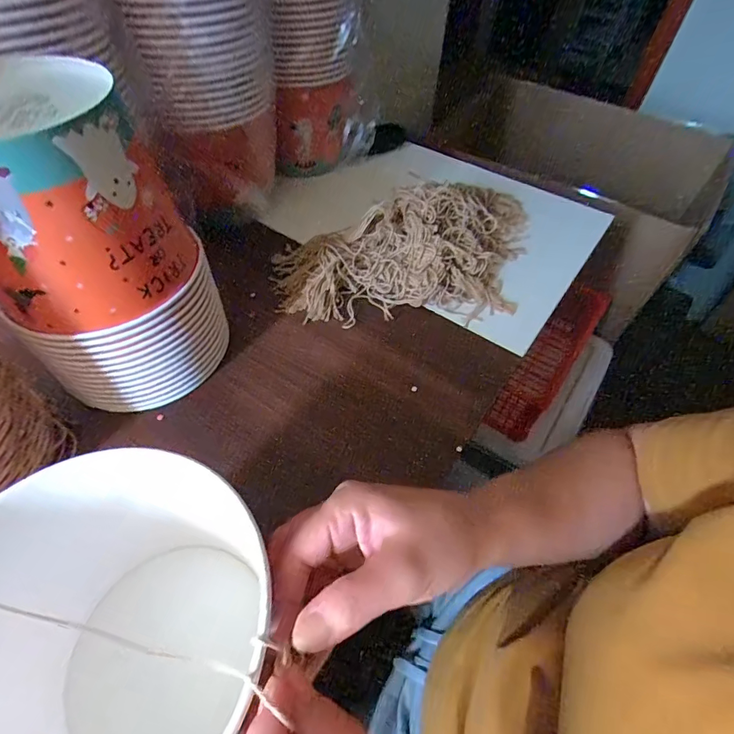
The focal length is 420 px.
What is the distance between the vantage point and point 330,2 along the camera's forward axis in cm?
51.0

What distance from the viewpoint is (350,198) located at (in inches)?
28.04

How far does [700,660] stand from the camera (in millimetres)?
184

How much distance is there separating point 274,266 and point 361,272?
114mm

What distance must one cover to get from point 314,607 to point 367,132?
0.673m

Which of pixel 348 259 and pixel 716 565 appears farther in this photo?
pixel 348 259

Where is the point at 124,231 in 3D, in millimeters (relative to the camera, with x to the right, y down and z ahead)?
(-167, -93, 288)

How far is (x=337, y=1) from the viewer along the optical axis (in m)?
0.509

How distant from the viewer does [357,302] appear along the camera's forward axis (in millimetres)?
490

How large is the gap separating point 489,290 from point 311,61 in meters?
0.386

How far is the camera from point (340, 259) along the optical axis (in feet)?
1.640

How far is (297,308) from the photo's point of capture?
1.603 ft

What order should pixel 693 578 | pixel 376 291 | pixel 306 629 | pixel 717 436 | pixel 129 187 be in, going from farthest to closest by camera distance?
pixel 376 291 → pixel 129 187 → pixel 717 436 → pixel 693 578 → pixel 306 629

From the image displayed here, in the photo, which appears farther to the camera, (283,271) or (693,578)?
(283,271)

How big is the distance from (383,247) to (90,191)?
32.9 cm

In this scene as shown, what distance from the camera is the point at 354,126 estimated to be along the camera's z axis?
2.098 ft

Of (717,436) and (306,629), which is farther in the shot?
(717,436)

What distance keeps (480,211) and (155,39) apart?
15.76 inches

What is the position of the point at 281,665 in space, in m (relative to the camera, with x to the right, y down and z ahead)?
(-0.037, 0.128, 0.179)

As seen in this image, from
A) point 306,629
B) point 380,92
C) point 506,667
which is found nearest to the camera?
point 306,629

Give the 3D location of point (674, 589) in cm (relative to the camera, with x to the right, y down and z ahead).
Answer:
(15.3, 11.1, 20.8)

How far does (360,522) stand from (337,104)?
60.4cm

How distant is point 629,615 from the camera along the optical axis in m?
0.219
